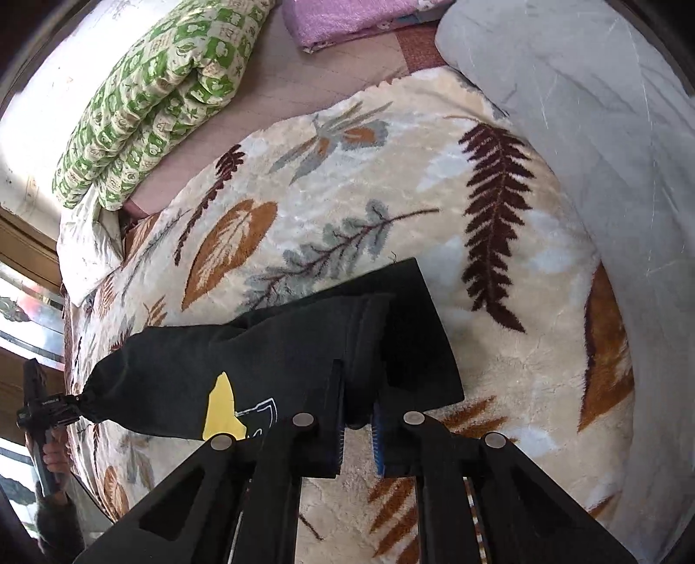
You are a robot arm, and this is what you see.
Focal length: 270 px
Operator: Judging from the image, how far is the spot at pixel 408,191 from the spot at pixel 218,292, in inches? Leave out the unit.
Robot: 8.7
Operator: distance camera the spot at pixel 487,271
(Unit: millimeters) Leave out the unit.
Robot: 167
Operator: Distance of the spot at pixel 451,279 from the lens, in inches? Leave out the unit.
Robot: 6.9
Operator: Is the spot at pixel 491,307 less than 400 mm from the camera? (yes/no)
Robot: yes
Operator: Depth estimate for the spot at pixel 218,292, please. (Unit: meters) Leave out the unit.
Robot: 0.266
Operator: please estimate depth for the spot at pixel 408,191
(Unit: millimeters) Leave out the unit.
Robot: 211
